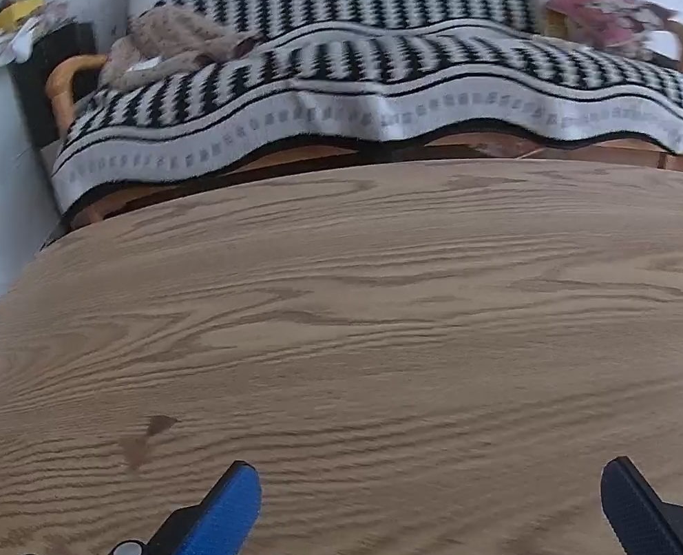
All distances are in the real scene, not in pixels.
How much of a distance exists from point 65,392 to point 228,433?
148 millimetres

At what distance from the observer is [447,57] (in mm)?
817

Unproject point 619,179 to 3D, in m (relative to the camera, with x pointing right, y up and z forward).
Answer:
(0.293, 0.120, 0.381)

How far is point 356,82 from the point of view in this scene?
0.806 meters

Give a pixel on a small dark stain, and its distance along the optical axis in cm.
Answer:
[140,443], 21.0 cm

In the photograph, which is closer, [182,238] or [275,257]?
[275,257]

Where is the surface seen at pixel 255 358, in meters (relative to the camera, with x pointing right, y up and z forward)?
(-0.053, -0.047, 0.248)

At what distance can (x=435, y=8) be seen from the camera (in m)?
1.140

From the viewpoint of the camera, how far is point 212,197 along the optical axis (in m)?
0.427

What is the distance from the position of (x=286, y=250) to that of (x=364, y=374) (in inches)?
5.46

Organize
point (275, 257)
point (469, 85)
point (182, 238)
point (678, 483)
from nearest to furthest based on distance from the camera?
point (678, 483)
point (275, 257)
point (182, 238)
point (469, 85)

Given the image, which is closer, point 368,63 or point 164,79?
point 368,63

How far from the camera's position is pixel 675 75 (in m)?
0.797

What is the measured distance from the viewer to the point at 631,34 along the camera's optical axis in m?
0.851

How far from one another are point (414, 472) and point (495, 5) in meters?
1.456

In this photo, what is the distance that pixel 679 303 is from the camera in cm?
23.3

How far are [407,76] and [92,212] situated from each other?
0.794 m

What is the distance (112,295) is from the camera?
0.327 meters
